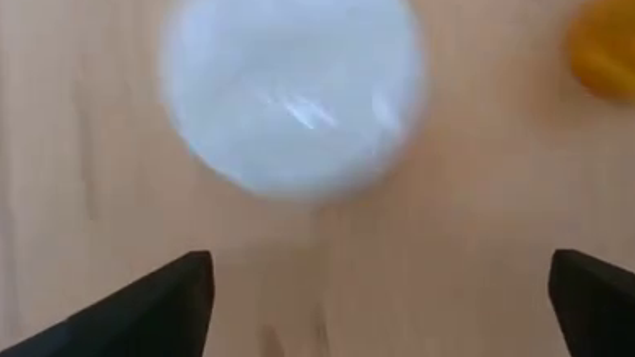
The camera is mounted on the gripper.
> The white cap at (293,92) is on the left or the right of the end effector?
left
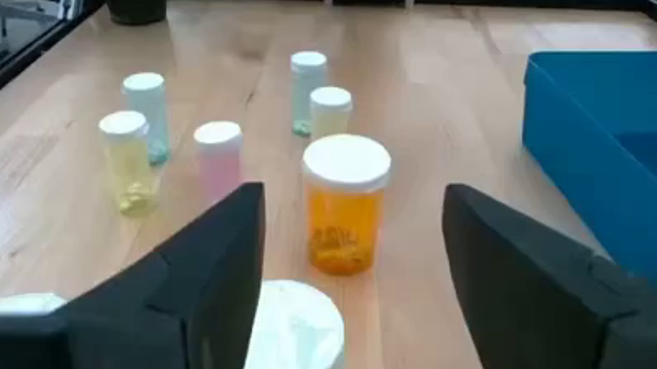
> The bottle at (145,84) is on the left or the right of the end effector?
left
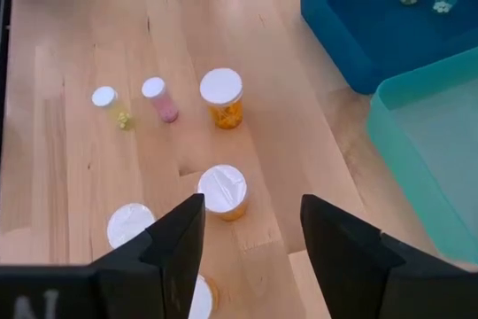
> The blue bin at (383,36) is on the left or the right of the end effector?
right
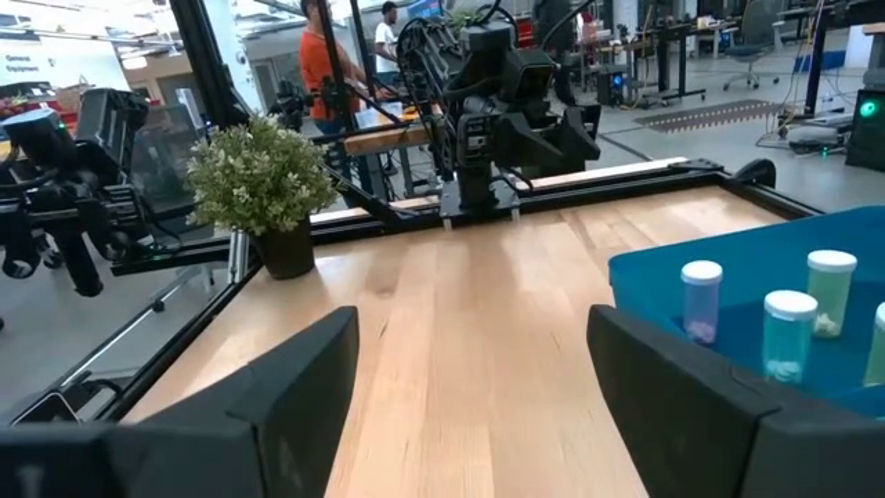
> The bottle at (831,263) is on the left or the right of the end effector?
right
